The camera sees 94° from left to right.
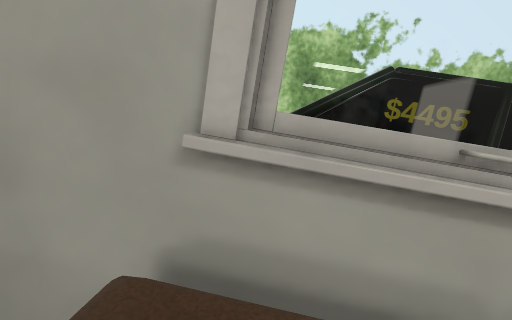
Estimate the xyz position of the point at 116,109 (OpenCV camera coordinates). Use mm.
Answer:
(-258, -93, 442)

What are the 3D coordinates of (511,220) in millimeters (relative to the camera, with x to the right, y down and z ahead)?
(424, 100, 397)

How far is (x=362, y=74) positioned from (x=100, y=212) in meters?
3.441

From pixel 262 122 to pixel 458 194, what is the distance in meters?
0.330

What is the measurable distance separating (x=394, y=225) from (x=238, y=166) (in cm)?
29.4

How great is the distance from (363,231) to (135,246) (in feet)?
1.452

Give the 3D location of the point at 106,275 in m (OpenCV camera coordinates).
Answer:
(-0.315, 0.243, 0.503)

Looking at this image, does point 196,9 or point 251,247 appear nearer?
point 196,9

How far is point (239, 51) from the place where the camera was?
38.6cm

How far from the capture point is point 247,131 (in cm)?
42.1

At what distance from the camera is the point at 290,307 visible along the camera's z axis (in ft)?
1.535

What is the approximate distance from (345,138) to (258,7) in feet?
0.882

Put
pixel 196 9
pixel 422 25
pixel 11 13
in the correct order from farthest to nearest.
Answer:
pixel 422 25
pixel 11 13
pixel 196 9

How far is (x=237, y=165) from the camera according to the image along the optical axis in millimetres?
434

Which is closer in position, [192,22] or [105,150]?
[192,22]

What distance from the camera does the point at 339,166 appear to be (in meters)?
0.370

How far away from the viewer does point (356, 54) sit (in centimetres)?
315.2

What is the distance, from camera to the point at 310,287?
45.6cm

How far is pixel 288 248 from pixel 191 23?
0.433 meters

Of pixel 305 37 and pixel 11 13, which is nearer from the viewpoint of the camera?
pixel 11 13

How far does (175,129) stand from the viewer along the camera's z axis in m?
0.436

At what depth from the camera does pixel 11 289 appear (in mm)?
537

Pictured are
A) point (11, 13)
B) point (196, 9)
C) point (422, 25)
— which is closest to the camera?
point (196, 9)
